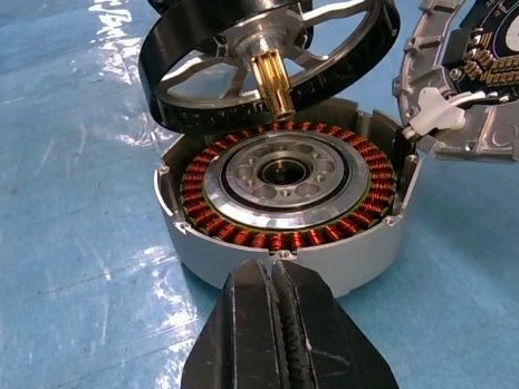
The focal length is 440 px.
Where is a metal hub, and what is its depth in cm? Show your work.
Pixel: (286, 178)
Endpoints: (204, 180), (368, 180)
Size in the image = 368 - 204 = 164 px
Real size ~ 5.9 cm
Distance = focal length * real size / size in the image = 440 * 5.9 / 164 = 15.8 cm
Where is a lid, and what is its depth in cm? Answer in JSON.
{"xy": [484, 87], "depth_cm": 14.1}
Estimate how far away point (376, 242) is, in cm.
13.6
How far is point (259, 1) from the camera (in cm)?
10.9
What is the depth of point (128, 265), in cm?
18.9
